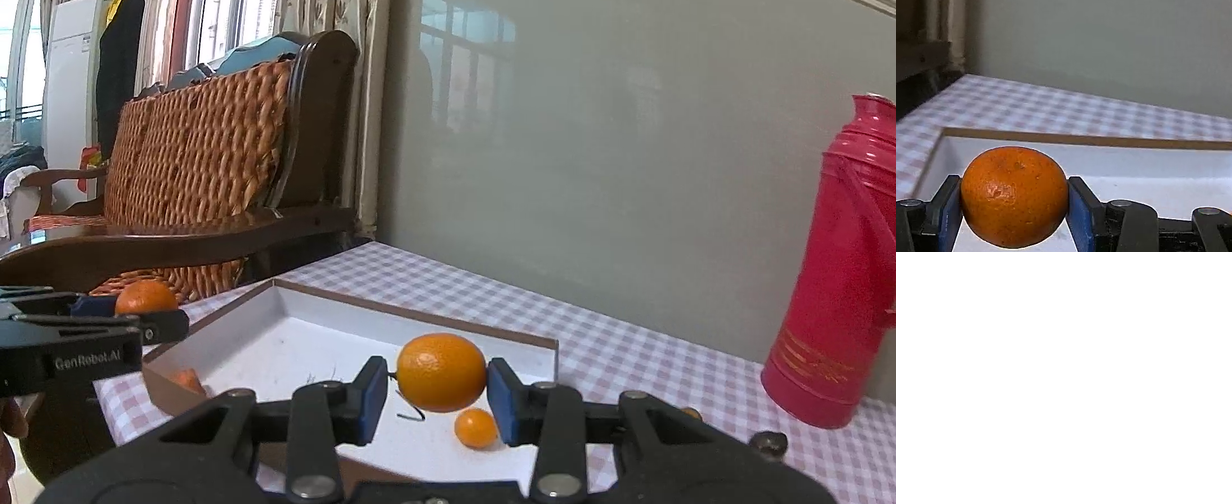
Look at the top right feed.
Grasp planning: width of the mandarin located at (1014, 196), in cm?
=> 3.7 centimeters
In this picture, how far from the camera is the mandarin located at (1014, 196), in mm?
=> 127 millimeters
